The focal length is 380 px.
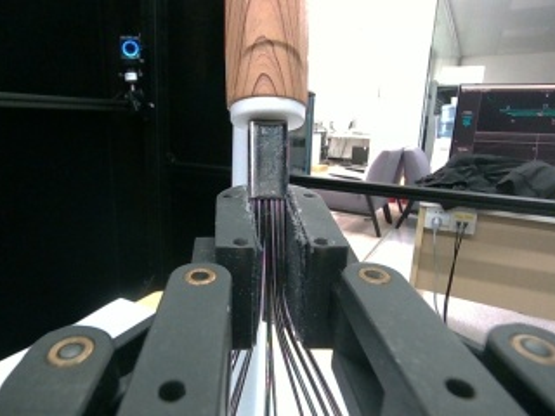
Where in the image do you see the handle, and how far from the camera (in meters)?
[266, 47], 0.100 meters

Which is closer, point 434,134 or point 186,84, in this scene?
point 186,84

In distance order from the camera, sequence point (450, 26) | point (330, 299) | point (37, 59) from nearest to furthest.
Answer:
point (330, 299)
point (37, 59)
point (450, 26)

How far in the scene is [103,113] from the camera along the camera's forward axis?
4.388 ft

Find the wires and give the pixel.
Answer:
[271,260]

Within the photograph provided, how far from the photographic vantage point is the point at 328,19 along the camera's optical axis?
4823 millimetres

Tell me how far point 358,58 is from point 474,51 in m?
1.280

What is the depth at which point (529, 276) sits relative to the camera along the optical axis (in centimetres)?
144.7

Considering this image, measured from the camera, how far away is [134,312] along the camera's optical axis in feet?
1.970

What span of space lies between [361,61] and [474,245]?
12.556 ft

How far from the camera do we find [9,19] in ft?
3.402

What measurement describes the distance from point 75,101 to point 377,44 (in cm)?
428.9

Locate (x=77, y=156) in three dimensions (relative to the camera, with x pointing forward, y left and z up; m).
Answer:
(1.256, 0.701, 0.179)

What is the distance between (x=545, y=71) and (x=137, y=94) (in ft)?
15.094

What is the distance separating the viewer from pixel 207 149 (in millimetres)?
1481

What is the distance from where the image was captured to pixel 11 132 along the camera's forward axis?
3.447 feet

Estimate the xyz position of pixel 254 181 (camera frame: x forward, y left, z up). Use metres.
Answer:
(0.101, 0.006, 0.007)

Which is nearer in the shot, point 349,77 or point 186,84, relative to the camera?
point 186,84

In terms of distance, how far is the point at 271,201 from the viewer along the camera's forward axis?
0.332 feet
